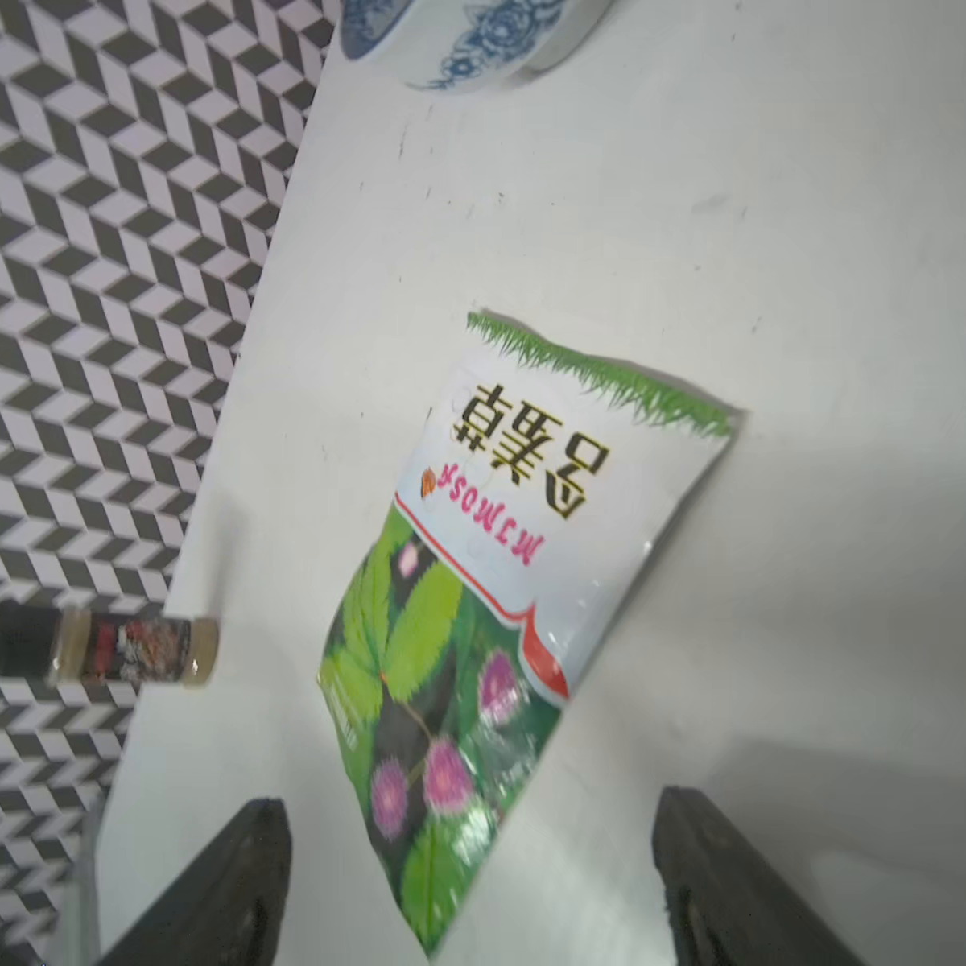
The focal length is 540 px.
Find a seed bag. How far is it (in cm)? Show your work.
Pixel: (561, 454)
Opposite edges: (381, 861), (606, 361)
Span in the image = √((606 − 381)² + (861 − 361)²) = 548 px
Physical span ≈ 14.2 cm
Depth = focal length × physical span ÷ span in the image = 540 × 14.2 ÷ 548 = 14.0 cm
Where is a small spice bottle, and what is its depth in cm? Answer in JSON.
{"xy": [56, 646], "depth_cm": 30.7}
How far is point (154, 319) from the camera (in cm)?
47.3
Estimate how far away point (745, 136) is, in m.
0.12
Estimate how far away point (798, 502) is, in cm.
9.4
